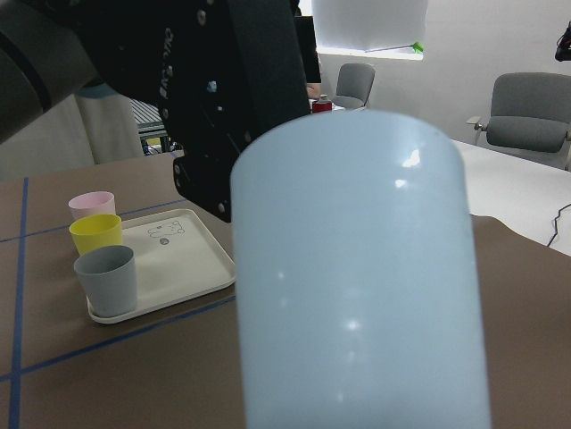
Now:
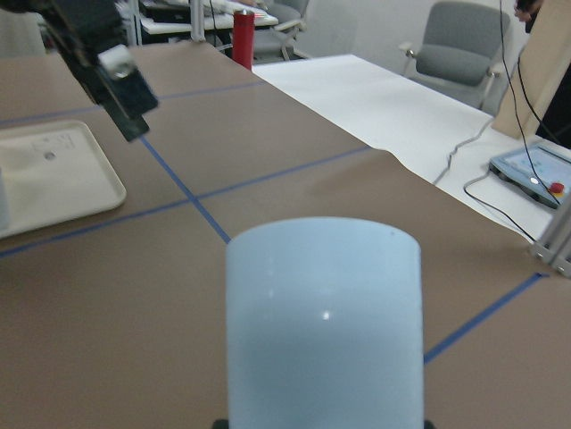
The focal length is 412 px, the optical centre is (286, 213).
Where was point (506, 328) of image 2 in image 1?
out of view
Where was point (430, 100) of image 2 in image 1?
[516, 167]
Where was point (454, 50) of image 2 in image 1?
[526, 119]
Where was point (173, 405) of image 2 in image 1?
out of view
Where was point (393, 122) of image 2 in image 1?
[482, 191]
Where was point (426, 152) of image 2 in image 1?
[526, 218]
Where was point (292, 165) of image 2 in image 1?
hidden
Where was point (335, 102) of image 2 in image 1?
hidden
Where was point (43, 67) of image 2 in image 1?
[149, 166]
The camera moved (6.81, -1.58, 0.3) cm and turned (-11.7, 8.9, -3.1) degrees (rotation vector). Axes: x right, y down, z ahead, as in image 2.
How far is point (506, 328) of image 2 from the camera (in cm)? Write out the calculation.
In image 1: out of view, so can't triangulate
Depth by eye ≈ 50.5 cm
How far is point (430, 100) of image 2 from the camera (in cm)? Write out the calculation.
In image 1: (516, 167)
Lens distortion: small
With the camera's turn undone = (516, 167) rotated by (11.7, -8.9, 3.1) degrees = (450, 96)
Disparity in x = 450 − 430 = 20 px
Pixels from centre = 450 − 286 = 164 px
Depth = (focal length × move right − pixels from centre × move ahead) ÷ disparity = (412 × 6.81 − 164 × 0.3) ÷ 20 = (2805.72 − 49.2) ÷ 20 = 2756.52 ÷ 20 = 137.8 cm
